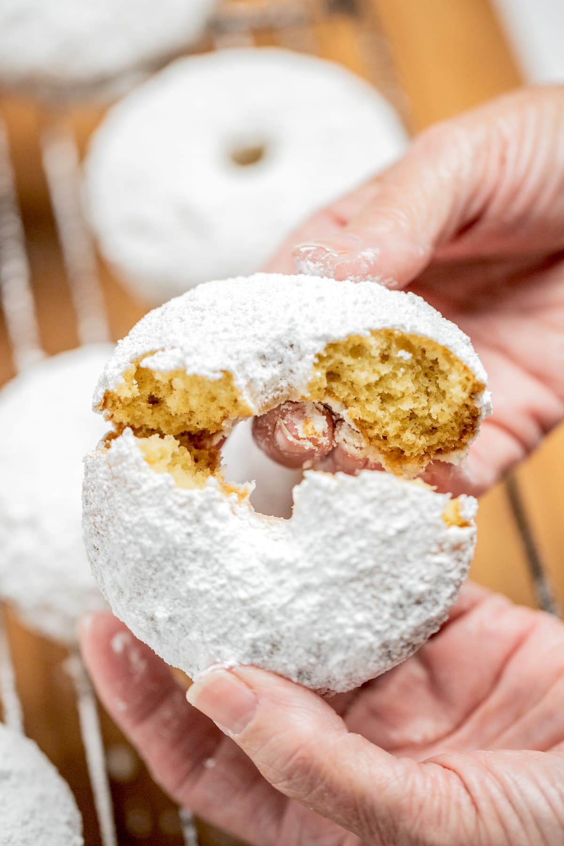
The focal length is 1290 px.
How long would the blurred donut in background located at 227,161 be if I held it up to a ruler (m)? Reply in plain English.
I'd guess 0.076 meters.
